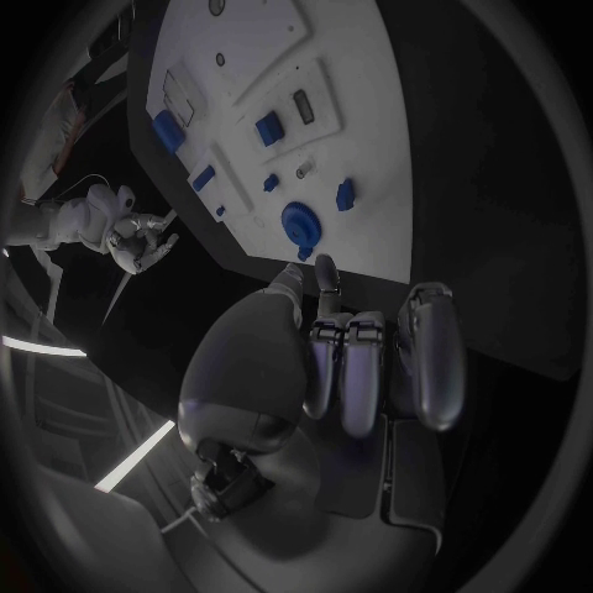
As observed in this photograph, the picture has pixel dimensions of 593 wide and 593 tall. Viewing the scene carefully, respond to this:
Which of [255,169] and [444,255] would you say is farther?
[255,169]

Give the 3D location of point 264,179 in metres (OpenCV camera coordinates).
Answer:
(-0.047, -0.127, 0.201)

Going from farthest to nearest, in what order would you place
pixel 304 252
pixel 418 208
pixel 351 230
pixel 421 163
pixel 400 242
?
pixel 304 252, pixel 351 230, pixel 400 242, pixel 418 208, pixel 421 163

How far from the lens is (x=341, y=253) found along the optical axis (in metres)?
0.228

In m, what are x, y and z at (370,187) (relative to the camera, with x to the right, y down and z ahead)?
(0.066, -0.084, 0.138)

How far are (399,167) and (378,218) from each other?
0.171ft

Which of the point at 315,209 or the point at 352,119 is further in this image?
the point at 315,209

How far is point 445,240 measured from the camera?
0.422ft

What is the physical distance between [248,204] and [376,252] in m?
0.201

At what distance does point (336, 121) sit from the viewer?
0.102 meters

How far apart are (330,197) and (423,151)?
0.102 meters

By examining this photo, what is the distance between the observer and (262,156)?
0.164m

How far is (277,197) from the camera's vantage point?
0.214 m

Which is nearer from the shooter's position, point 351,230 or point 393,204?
point 393,204

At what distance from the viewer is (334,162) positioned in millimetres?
139

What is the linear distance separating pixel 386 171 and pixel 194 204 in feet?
1.558

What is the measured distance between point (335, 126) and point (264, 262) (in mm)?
325

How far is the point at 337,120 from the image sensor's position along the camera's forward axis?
102mm

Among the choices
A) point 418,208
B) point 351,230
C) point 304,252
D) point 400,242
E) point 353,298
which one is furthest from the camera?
point 353,298

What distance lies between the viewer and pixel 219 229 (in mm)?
416

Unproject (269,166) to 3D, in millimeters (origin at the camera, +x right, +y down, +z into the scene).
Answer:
(-37, -130, 180)

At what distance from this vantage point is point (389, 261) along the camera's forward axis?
7.39 inches

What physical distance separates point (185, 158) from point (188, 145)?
4.2 centimetres
